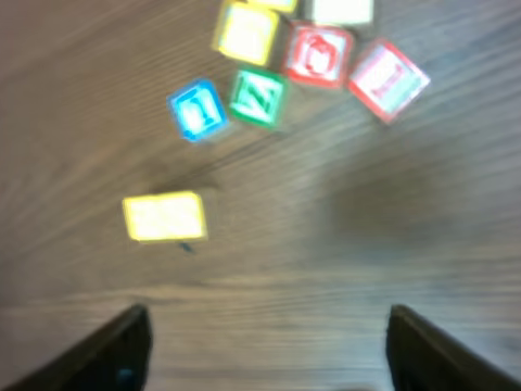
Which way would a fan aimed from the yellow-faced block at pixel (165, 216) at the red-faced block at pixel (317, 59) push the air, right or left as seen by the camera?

right

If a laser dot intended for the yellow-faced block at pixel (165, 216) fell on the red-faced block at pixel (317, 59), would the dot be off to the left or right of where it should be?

right

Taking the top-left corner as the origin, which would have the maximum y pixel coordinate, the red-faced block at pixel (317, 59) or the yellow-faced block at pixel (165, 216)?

the yellow-faced block

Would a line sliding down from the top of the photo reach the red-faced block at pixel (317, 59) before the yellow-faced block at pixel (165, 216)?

yes

